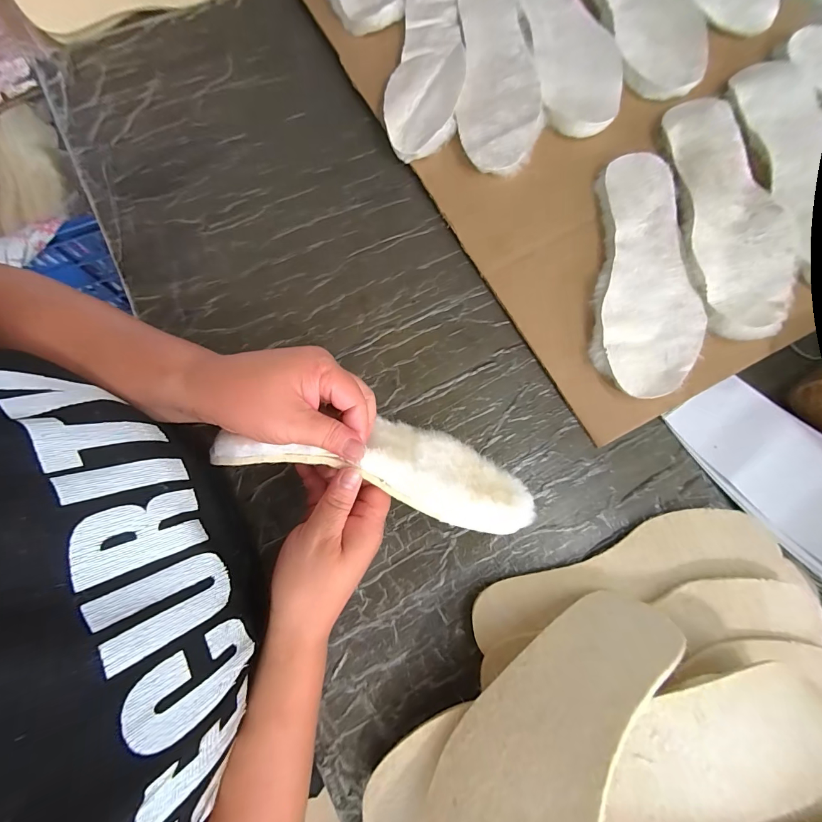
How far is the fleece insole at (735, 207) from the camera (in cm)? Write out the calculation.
Opposite edges: (708, 97), (761, 339)
Physical size: about 25.5 cm
Apparent size = sqrt((761 - 708)^2 + (339 - 97)^2) = 248 px
Focal length: about 370 px
Distance from the camera = focal length * physical size / apparent size = 370 * 25.5 / 248 = 38.0 cm
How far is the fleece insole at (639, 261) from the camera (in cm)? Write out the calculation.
Opposite edges: (655, 154), (645, 399)
Physical size: about 25.2 cm
Apparent size = sqrt((655 - 645)^2 + (399 - 154)^2) = 245 px
Distance from the camera = focal length * physical size / apparent size = 370 * 25.2 / 245 = 38.1 cm
